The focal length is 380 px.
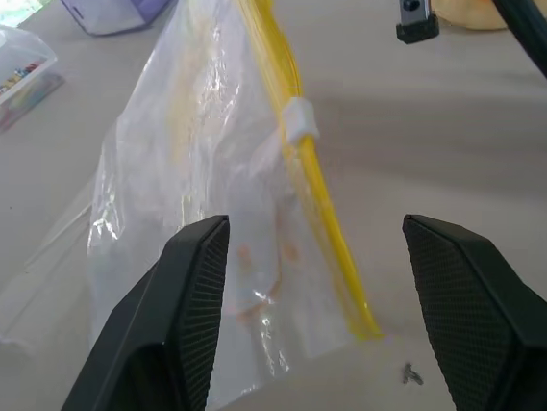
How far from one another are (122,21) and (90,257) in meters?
0.29

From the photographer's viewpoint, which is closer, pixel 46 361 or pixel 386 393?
pixel 386 393

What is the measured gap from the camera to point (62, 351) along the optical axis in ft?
0.63

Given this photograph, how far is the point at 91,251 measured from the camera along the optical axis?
0.746 ft

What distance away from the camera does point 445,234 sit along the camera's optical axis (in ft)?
0.27

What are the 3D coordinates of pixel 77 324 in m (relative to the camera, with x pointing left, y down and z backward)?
(0.102, 0.062, -0.200)

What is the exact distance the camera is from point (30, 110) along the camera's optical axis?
37.3 centimetres

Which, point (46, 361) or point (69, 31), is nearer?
point (46, 361)

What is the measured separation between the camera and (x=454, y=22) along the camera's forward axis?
0.25 meters

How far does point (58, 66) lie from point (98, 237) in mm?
281

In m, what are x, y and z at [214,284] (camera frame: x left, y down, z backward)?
(0.012, 0.017, -0.081)

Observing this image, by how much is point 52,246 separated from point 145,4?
0.907ft

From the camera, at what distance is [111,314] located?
0.218 ft

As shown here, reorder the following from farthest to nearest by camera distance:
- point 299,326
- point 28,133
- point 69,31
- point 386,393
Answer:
point 69,31 → point 28,133 → point 299,326 → point 386,393

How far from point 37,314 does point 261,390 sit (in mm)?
142

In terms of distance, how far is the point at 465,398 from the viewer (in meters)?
0.07

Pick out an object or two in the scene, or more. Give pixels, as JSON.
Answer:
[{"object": "clear plastic bag", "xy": [214, 156]}]

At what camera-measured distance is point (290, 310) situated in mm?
162
